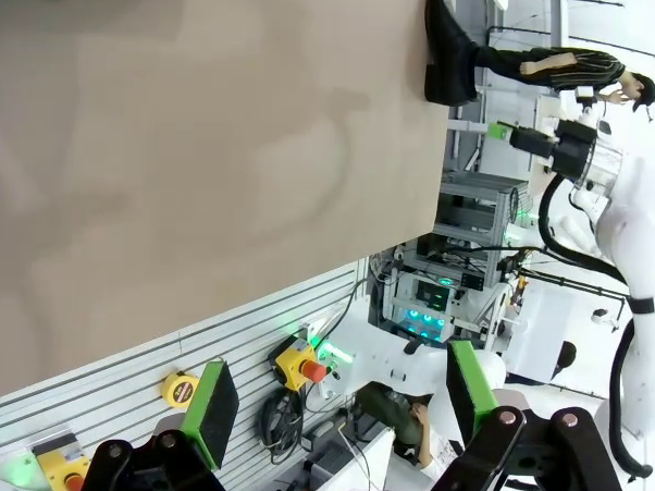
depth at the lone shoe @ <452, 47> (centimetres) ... 66.9
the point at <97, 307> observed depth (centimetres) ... 32.9
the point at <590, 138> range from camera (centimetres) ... 49.1
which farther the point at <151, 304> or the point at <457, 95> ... point at <457, 95>
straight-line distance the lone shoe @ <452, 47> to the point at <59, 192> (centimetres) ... 69.2
